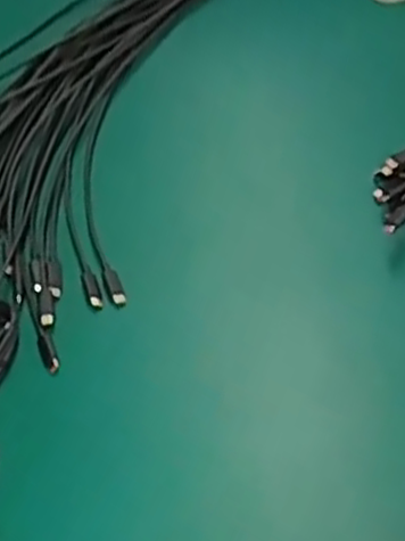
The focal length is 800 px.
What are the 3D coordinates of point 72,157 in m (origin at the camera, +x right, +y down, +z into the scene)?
(-0.104, -0.089, 0.668)

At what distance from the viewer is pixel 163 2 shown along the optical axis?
0.743 meters

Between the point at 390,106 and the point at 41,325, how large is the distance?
383 mm

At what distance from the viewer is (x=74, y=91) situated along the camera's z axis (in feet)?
2.336

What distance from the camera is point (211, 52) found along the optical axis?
0.763 metres

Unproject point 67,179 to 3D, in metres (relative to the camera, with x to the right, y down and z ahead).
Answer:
(-0.106, -0.071, 0.655)

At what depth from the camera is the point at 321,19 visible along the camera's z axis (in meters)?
0.751

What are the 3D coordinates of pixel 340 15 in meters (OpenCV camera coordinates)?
(0.127, -0.230, 0.747)

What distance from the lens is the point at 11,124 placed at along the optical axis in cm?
67.9

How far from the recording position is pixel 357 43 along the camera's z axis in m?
0.745

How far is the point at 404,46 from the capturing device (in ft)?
2.394

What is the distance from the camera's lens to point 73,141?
0.678m

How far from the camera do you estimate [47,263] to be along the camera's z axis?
601 mm

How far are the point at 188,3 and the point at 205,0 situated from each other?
0.016 meters
